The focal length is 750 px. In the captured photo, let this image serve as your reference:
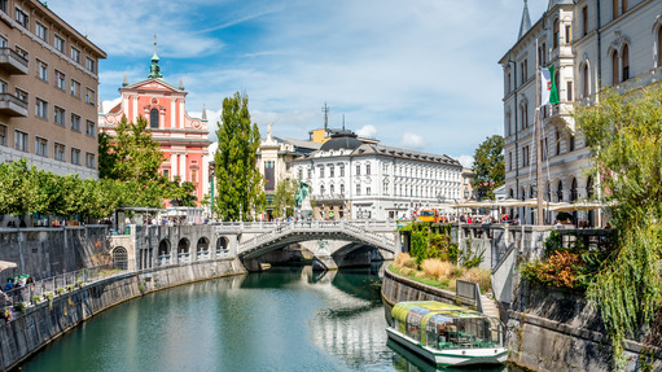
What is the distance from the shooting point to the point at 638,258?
25.1 metres

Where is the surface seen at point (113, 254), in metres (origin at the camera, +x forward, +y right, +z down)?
(61.58, -18.14, 5.72)

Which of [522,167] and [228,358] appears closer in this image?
[228,358]

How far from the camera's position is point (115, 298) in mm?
53022

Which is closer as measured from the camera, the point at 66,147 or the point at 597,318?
the point at 597,318

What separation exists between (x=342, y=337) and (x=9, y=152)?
27.0 meters

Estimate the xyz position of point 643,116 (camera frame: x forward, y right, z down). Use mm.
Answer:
(26437, 10883, -2455)

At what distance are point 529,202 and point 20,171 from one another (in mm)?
29890

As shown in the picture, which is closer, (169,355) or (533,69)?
(169,355)

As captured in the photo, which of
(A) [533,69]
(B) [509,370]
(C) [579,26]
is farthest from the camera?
(A) [533,69]

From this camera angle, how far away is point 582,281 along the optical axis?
2751 centimetres

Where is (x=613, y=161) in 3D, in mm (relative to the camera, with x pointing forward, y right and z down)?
(26131, 9724, -861)

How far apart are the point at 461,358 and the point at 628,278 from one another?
1009 cm

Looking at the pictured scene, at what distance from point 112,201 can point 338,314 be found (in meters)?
20.4

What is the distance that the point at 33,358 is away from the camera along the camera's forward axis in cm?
3453

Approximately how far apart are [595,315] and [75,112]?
165 ft

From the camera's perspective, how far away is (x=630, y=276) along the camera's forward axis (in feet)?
83.4

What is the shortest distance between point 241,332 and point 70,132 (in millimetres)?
28350

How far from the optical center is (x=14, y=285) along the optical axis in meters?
36.1

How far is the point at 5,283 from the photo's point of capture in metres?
37.5

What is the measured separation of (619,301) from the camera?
25305 mm

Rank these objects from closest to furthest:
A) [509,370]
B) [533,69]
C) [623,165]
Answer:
[623,165] < [509,370] < [533,69]

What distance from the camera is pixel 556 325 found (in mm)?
29967
